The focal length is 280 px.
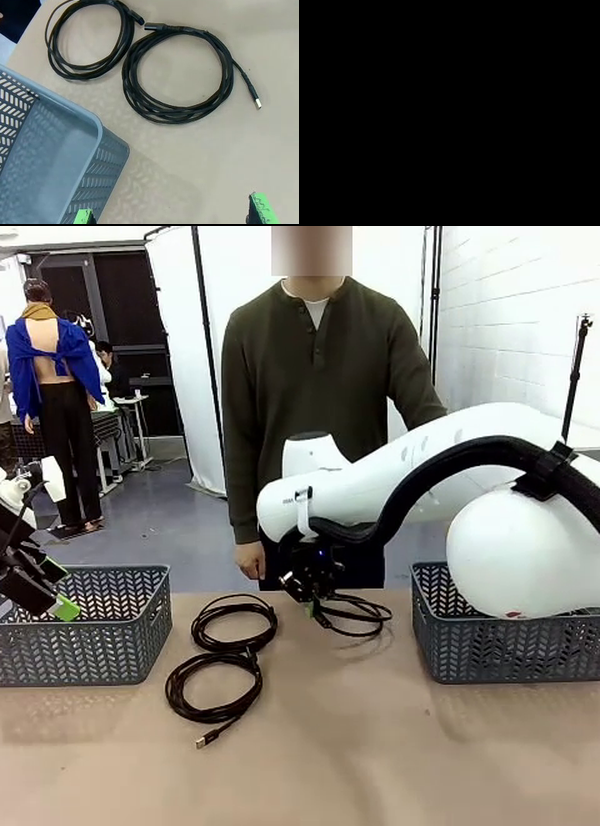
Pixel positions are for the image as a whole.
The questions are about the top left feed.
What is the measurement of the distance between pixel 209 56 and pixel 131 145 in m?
0.181

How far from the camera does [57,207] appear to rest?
1.389ft

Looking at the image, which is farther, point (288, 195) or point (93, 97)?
point (93, 97)

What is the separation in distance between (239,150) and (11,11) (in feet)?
2.250

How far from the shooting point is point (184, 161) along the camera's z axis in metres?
0.386

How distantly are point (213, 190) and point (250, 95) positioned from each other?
0.150 meters

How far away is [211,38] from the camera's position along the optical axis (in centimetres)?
41.8

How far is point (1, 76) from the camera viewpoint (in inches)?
15.28

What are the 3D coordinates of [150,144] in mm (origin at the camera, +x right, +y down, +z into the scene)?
(1, 46, 399)

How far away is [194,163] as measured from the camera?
0.383 meters

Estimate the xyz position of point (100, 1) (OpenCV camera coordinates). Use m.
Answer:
(-0.089, -0.200, 0.474)

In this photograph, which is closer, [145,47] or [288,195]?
[288,195]

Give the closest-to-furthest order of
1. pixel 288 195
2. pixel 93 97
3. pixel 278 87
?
pixel 288 195 < pixel 278 87 < pixel 93 97

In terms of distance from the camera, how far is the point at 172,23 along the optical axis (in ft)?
1.476

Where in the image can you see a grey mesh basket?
(24,189)

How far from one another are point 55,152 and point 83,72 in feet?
0.467

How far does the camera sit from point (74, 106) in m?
0.299

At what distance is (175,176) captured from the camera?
382mm
